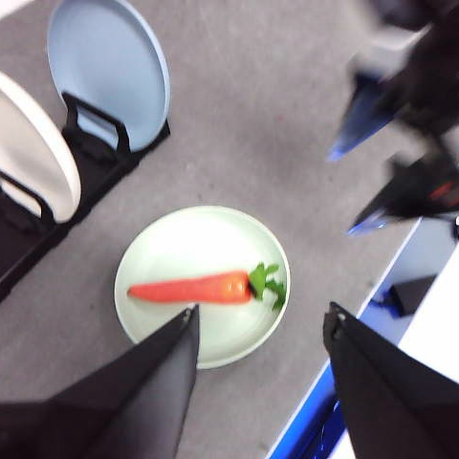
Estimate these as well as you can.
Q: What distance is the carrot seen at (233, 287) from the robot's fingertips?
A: Approx. 37.5cm.
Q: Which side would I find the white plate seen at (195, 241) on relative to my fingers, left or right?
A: Left.
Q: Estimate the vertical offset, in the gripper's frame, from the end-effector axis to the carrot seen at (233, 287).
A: Down by 16.7cm.
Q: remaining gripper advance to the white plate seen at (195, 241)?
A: Approx. 39.4cm.
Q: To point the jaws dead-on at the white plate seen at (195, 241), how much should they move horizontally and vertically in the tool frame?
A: Left by 8.6cm and down by 13.4cm.
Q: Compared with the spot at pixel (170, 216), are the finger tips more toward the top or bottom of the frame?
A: Bottom.
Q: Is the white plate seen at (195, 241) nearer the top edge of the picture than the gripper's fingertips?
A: Yes.
